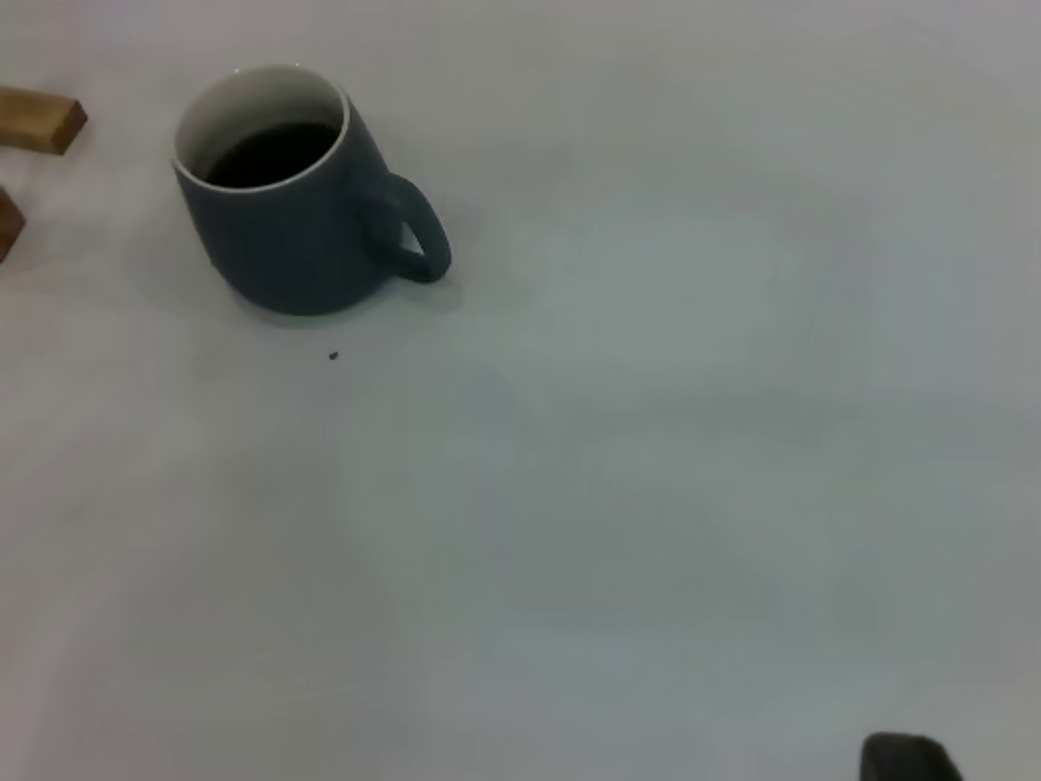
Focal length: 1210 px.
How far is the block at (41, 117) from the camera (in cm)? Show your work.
True span ~ 2.9 cm
Opposite edges: (36, 151), (45, 94)
Apparent span = sqrt((45 - 36)**2 + (151 - 94)**2) = 58 px
Depth = focal length * true span / apparent span = 1210 * 2.9 / 58 = 60.5 cm
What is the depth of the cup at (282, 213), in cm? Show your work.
True span ~ 8.4 cm
Opposite edges: (214, 265), (375, 145)
Apparent span = sqrt((375 - 214)**2 + (265 - 145)**2) = 201 px
Depth = focal length * true span / apparent span = 1210 * 8.4 / 201 = 50.6 cm
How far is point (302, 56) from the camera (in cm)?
60.2
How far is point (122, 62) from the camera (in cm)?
60.3
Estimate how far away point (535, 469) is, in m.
0.488
